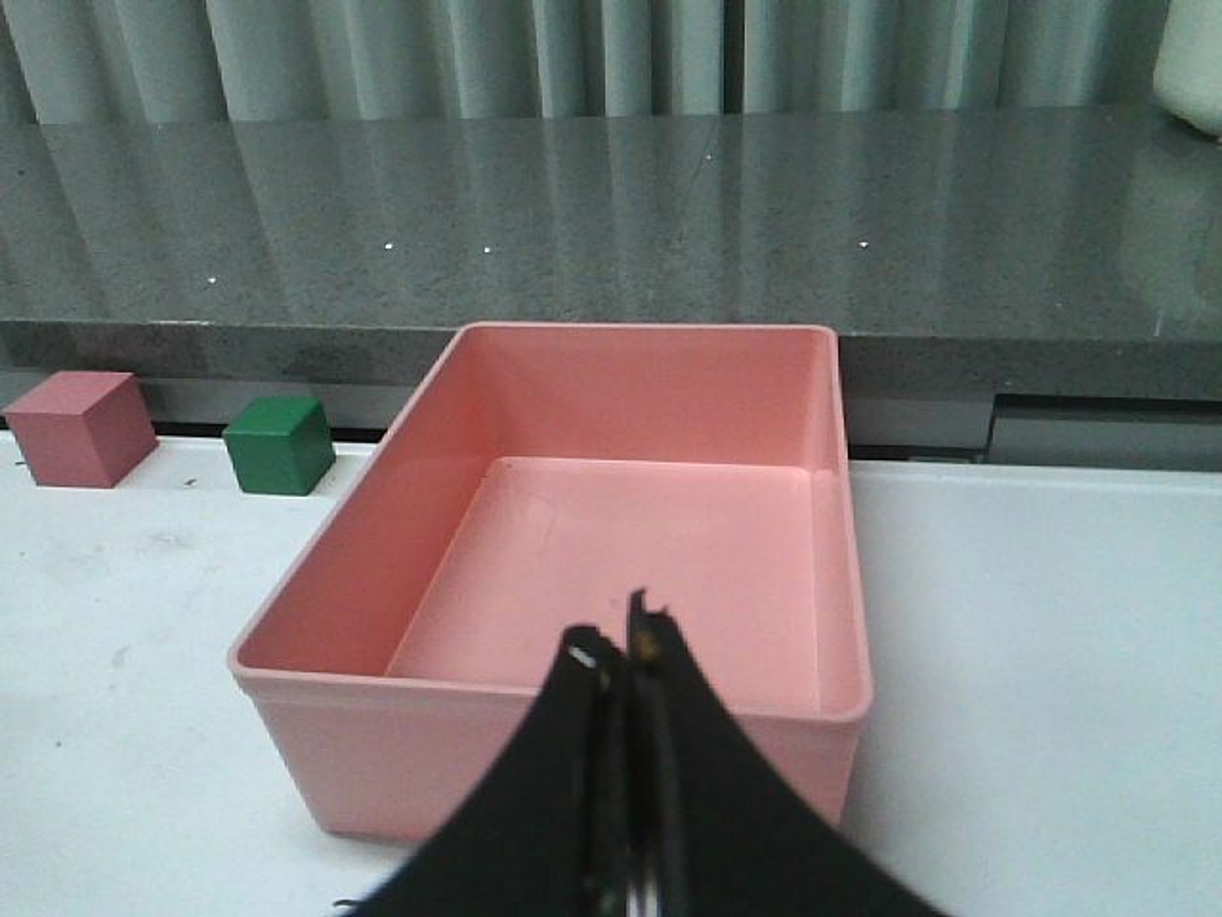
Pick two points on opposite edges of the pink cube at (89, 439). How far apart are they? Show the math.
True size ≈ 9.5 cm
Edges: (57, 372), (111, 486)
Size in the image = √((111 − 57)² + (486 − 372)²) = 126 px
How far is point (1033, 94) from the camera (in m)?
1.11
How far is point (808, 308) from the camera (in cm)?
63.3
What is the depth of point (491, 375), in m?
0.63
